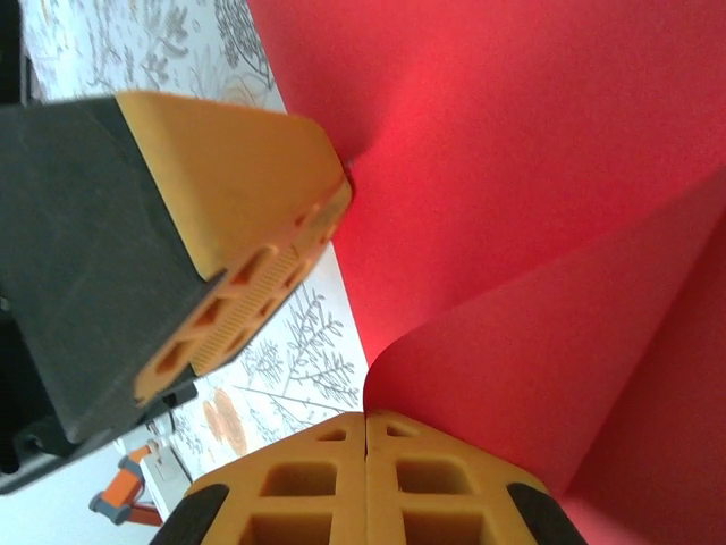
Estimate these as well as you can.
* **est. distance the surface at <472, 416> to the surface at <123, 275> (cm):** 6.2
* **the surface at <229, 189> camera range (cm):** 7.7
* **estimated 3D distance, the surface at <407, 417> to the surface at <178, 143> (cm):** 6.5
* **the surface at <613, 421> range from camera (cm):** 7.0
